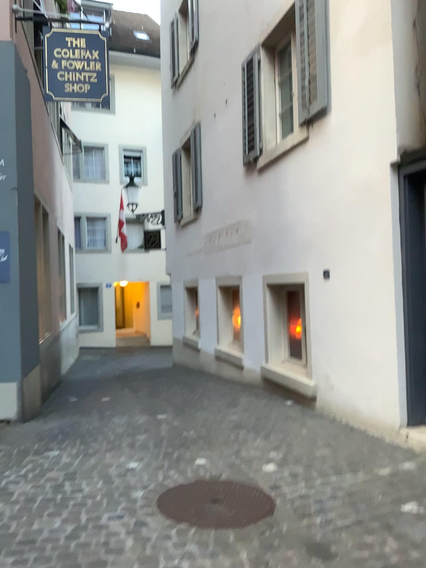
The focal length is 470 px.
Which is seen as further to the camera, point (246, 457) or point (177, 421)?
point (177, 421)

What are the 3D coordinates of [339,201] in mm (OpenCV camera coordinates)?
(1171, -697, 4359)

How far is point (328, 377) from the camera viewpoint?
4633mm

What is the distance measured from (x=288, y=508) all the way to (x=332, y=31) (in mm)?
4063

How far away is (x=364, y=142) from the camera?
3.99 meters

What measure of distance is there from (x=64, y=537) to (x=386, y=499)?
180 centimetres

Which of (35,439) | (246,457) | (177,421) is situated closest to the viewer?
(246,457)

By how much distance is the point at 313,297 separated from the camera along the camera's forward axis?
4918 mm

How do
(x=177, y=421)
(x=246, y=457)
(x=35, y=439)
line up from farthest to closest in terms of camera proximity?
(x=177, y=421)
(x=35, y=439)
(x=246, y=457)

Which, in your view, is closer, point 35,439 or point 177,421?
point 35,439

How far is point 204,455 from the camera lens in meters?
3.71

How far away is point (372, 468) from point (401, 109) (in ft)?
8.84

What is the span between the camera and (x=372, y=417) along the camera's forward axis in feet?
12.9

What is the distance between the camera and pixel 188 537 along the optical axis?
2.38 m

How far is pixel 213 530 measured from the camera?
2461 mm

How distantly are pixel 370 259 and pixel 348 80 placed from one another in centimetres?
161

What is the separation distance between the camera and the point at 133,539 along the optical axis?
2.34m

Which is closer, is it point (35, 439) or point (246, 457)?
point (246, 457)

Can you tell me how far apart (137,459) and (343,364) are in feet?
6.63

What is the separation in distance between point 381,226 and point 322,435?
1.81 m

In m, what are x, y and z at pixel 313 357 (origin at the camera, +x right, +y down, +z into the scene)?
(1.05, 0.83, 4.95)

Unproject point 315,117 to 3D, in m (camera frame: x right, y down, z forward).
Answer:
(1.04, -1.61, 4.77)

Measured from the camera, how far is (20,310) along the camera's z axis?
185 inches
